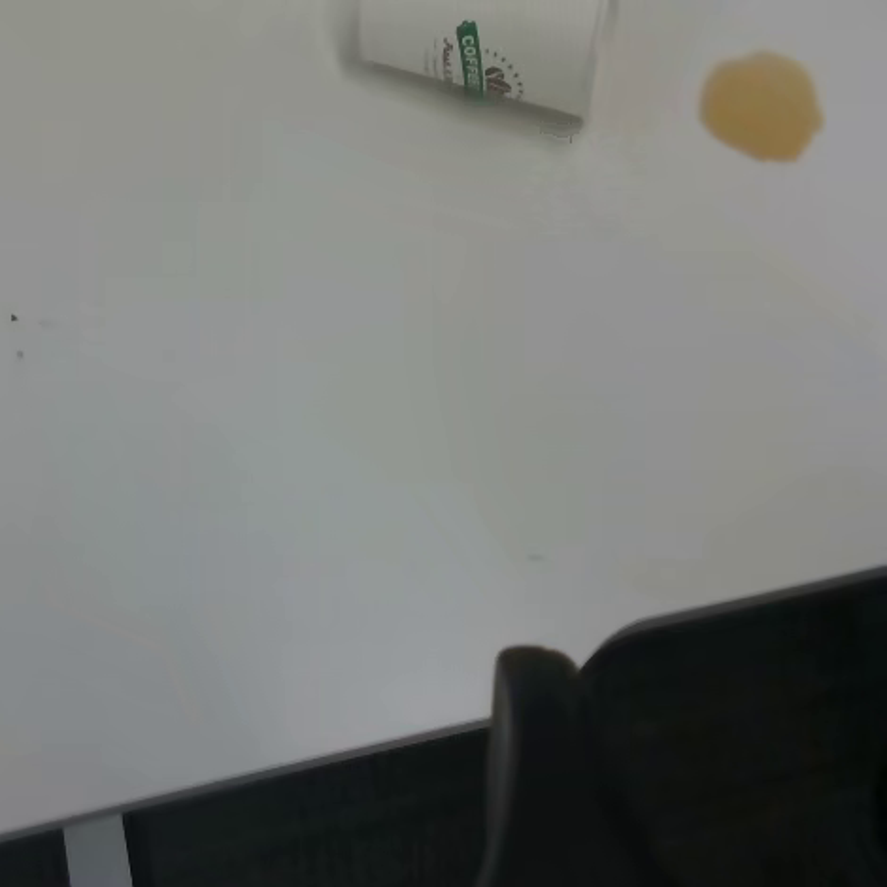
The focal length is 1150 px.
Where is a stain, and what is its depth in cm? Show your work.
Location: (759, 95)
Opposite edges: (710, 78), (818, 132)
Apparent size = √((818 - 710)² + (132 - 78)²) = 121 px
True size ≈ 6.2 cm
Distance from the camera = focal length · true size / apparent size = 1150 · 6.2 / 121 = 58.9 cm
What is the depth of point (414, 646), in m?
0.48
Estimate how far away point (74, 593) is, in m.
0.50
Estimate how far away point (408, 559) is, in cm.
50.2
